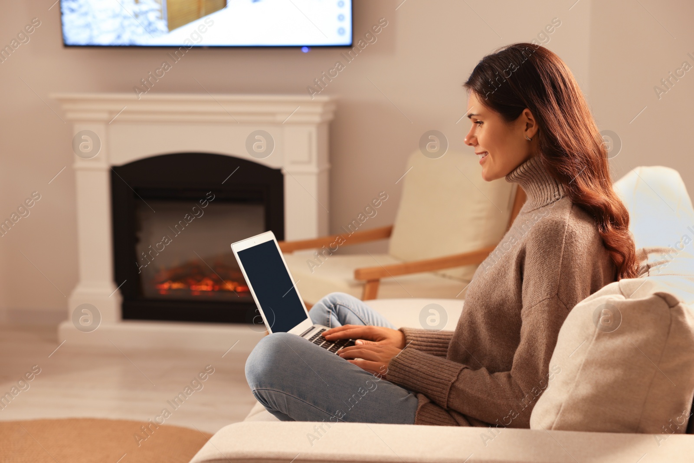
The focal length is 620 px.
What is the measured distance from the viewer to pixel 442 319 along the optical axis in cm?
179

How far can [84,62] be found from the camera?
10.7 feet

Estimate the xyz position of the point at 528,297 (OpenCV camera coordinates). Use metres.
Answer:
(0.30, 0.11, 1.04)

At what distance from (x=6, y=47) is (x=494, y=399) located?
3292 millimetres

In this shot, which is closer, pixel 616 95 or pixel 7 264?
pixel 616 95

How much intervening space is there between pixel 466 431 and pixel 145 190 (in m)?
2.63

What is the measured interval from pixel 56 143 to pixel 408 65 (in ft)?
6.28

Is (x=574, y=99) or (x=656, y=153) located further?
(x=656, y=153)

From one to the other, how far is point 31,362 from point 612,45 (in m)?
3.05

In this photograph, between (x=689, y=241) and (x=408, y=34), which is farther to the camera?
(x=408, y=34)

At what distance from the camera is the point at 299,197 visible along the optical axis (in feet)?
9.81

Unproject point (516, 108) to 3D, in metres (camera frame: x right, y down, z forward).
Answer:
(0.32, -0.23, 1.15)

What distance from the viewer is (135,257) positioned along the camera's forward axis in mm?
3205

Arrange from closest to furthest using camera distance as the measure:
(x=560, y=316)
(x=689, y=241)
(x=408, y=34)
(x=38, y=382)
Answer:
(x=560, y=316) < (x=689, y=241) < (x=38, y=382) < (x=408, y=34)

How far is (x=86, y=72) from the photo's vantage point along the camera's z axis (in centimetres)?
327

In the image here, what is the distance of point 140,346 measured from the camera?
3096mm

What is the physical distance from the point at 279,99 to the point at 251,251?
152 centimetres

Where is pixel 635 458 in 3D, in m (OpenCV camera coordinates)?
(0.37, 0.29, 0.80)

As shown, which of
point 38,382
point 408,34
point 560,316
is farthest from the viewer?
point 408,34

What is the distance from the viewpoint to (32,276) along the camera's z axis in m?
3.46

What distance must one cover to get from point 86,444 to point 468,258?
4.96 feet

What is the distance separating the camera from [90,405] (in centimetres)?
238

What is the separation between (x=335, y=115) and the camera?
3201 millimetres
